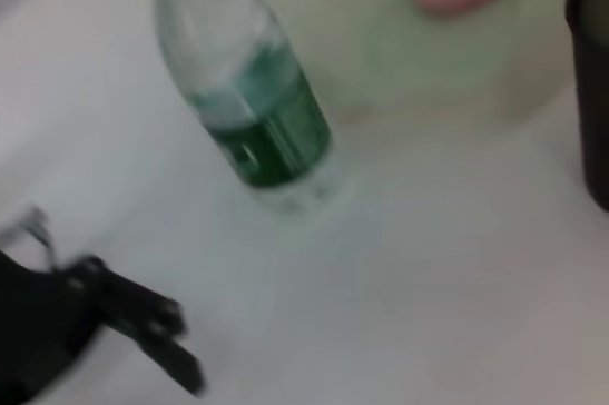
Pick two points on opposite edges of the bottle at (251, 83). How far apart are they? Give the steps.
Real size ≈ 5.7 cm
Opposite edges: (196, 112), (297, 61)
Apparent size = √((297 - 196)² + (112 - 61)²) = 113 px
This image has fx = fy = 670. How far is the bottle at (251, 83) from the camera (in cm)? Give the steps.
Distance = focal length × real size / apparent size = 670 × 5.7 / 113 = 33.8 cm
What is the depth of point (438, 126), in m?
0.39
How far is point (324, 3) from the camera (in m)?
0.47
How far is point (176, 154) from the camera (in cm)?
47.5
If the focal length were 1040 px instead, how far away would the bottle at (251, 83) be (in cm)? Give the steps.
Distance = focal length × real size / apparent size = 1040 × 5.7 / 113 = 52.5 cm
